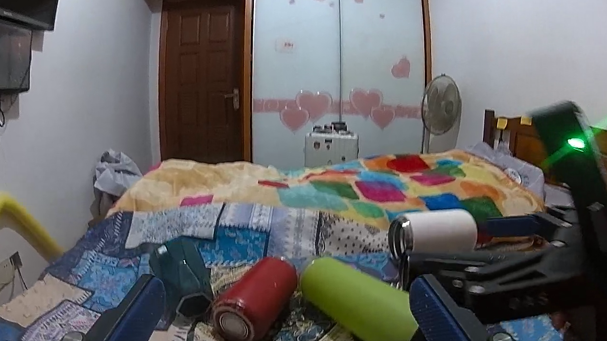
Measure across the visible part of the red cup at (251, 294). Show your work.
Real size ≈ 5.9 cm
Opposite edges: (238, 279), (275, 323)
Size in the image = √((275 - 238)² + (323 - 279)²) = 57 px
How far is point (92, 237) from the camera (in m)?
0.645
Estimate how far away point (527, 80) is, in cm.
114.3
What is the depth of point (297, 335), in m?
0.289
